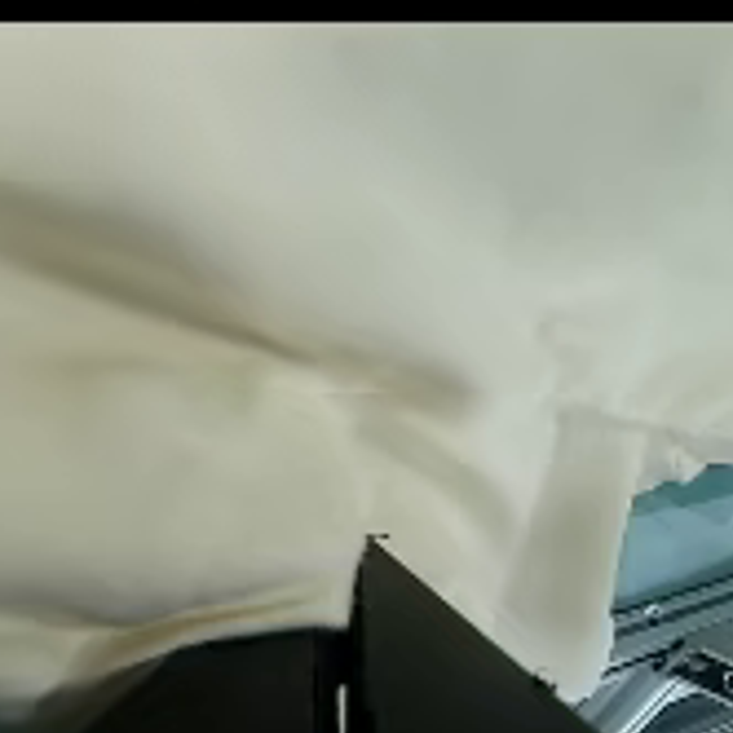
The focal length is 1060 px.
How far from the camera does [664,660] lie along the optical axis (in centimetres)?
35.6

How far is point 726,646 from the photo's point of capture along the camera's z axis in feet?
1.21

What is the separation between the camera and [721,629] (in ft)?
1.22

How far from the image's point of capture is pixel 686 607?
36.0 centimetres

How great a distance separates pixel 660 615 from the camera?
1.155 feet
